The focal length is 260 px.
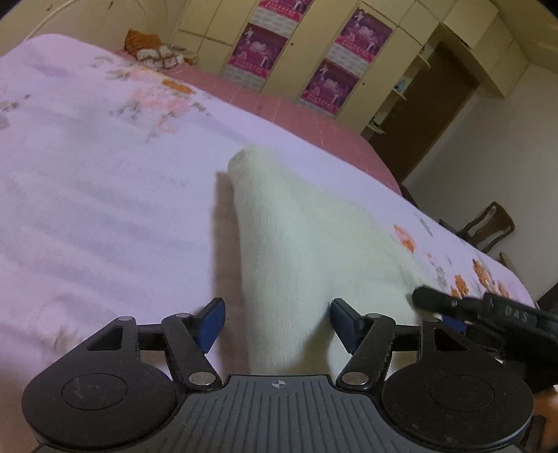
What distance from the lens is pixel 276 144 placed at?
1.192ft

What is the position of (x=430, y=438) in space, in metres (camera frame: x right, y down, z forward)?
(0.031, 0.041, 0.037)

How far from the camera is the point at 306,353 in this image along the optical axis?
0.399 ft

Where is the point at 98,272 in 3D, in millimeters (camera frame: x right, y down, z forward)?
(-115, 18, 135)

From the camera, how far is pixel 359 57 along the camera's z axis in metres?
1.833

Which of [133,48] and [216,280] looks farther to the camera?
[133,48]

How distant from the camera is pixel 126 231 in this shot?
0.536 ft

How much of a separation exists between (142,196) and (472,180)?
327.6 centimetres

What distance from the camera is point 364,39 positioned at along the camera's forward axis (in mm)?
1699

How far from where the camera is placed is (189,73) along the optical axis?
140.1 cm

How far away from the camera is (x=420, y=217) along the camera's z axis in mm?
497

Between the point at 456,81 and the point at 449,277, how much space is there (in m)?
3.380

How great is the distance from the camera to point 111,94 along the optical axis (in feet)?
0.754

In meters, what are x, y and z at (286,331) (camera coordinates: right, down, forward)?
(0.003, 0.043, 0.124)

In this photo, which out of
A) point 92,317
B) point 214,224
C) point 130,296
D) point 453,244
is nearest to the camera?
point 92,317

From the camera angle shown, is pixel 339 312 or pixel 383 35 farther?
pixel 383 35

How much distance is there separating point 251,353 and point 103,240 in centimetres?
12.4

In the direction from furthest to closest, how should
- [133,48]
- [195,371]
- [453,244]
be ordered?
[133,48] → [453,244] → [195,371]

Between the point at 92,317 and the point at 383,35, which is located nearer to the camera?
the point at 92,317

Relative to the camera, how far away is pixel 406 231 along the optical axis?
408 mm

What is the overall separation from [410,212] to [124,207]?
19.38 inches

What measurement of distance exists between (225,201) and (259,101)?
148.2cm

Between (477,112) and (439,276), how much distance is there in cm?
348.5
